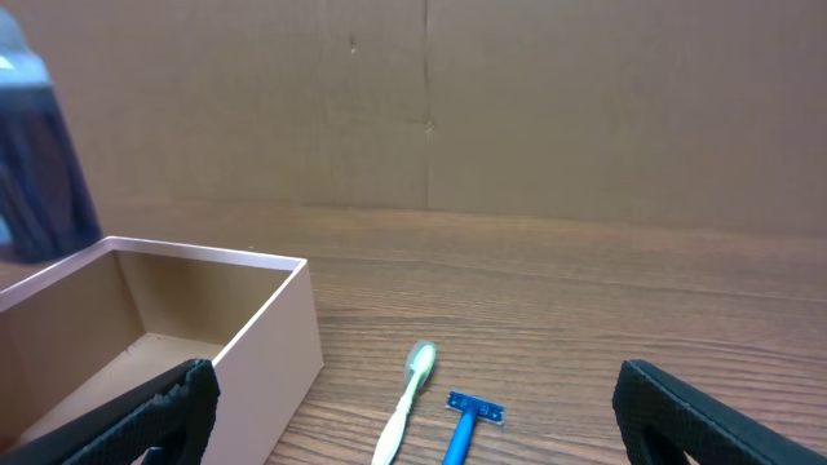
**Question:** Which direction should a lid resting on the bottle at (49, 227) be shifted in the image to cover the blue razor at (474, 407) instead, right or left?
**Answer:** right

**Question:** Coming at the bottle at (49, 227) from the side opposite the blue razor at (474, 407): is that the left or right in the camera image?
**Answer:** left

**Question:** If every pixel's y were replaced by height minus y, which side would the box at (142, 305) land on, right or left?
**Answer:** left

